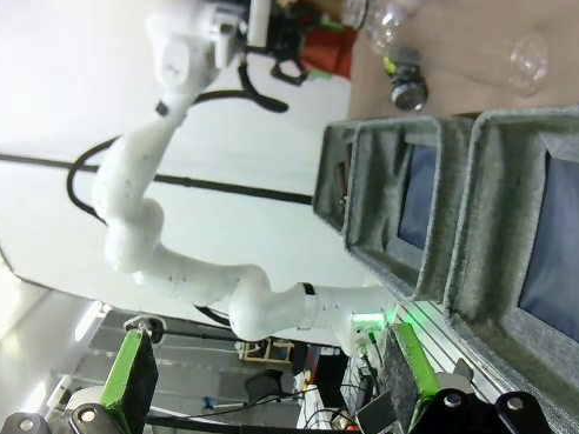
The distance from the camera to pixel x=533, y=389 is 0.3 m.
The camera sees pixel x=359, y=177 at a depth of 0.7 m.
Along the camera's viewing axis, pixel x=65, y=355 is 3.4 m out.
